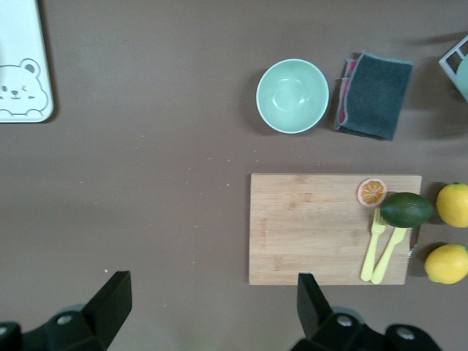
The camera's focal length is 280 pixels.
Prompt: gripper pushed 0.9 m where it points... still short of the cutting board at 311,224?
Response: Nope.

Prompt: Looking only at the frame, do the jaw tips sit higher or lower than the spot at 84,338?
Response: Higher.

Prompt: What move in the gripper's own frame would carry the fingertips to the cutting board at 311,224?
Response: Right: 164 mm, then down: 81 mm, then forward: 387 mm.

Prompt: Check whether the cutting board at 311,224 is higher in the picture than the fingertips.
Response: Yep.

